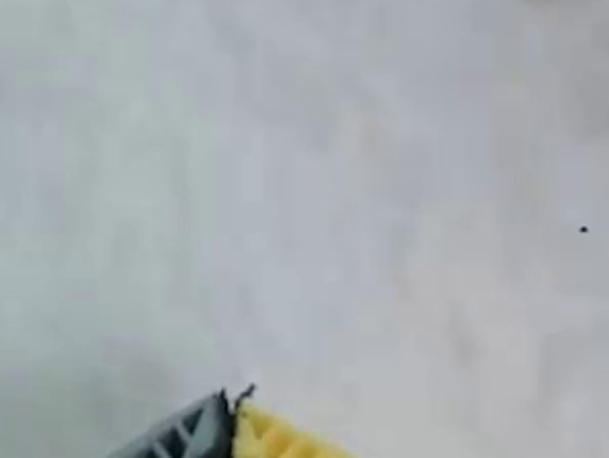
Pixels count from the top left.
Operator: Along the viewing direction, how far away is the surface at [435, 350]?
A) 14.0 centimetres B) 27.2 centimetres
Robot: A
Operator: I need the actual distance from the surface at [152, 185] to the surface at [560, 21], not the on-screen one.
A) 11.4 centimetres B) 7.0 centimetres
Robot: B
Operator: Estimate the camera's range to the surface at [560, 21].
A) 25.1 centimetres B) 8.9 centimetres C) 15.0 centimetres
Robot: C
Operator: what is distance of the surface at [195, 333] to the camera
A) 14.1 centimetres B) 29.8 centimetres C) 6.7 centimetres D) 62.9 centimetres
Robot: A
